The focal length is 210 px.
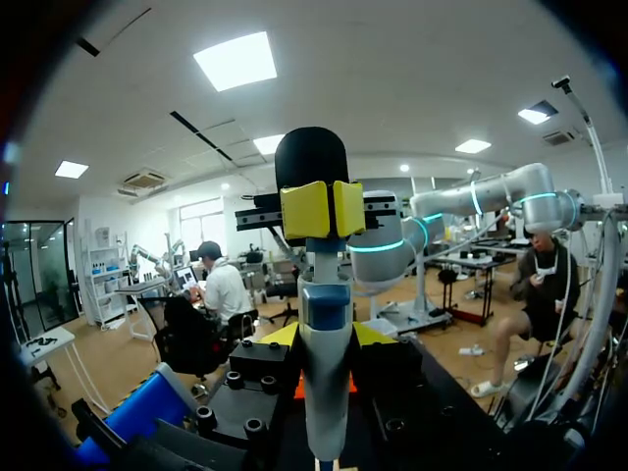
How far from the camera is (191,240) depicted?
500.6 cm

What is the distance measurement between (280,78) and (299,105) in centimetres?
54.3

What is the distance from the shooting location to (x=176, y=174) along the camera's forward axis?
3.025 metres

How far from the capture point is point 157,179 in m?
2.828

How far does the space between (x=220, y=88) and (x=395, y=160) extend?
11.784 ft

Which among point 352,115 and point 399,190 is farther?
point 399,190

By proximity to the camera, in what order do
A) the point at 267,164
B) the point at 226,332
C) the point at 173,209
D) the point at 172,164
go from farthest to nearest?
the point at 173,209
the point at 267,164
the point at 172,164
the point at 226,332

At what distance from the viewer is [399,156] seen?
3.679m

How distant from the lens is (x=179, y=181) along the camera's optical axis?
3.419m

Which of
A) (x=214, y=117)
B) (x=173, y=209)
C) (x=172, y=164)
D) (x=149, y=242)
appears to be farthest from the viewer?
(x=173, y=209)

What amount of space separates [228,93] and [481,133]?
3.737 metres

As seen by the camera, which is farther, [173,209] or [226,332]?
[173,209]

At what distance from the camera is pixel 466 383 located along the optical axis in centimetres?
101.1

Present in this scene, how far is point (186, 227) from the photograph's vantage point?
4.977 m

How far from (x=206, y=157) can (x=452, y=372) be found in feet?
13.525

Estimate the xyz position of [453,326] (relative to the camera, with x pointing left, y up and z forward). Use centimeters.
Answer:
(-148.0, -92.0, 191.5)

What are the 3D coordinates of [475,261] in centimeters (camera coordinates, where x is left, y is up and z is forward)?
(-162.7, -17.1, 180.9)

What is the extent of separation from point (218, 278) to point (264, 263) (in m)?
2.426

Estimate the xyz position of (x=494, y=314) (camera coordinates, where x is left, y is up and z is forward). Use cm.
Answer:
(-210.9, -85.6, 183.9)

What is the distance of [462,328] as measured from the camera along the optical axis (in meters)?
1.805

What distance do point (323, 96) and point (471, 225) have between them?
15.344 feet

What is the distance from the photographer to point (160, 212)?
14.811 ft

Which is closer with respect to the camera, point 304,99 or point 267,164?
point 304,99
